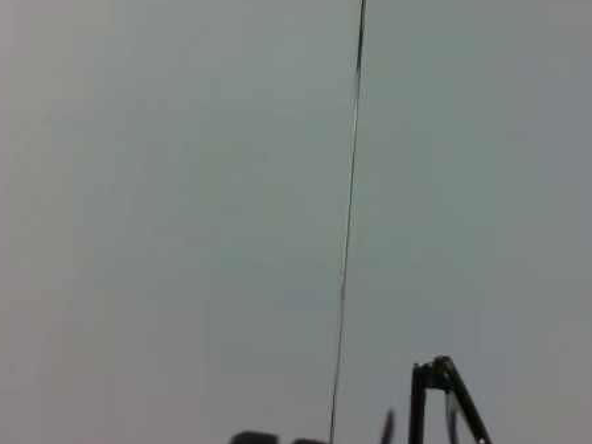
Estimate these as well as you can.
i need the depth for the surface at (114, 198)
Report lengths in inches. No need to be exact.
About 29 in.
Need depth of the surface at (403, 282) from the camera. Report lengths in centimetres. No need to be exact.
About 72 cm.
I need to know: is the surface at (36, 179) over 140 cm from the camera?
No.
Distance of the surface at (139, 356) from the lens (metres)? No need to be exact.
About 0.70 m.
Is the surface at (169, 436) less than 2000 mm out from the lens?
Yes.
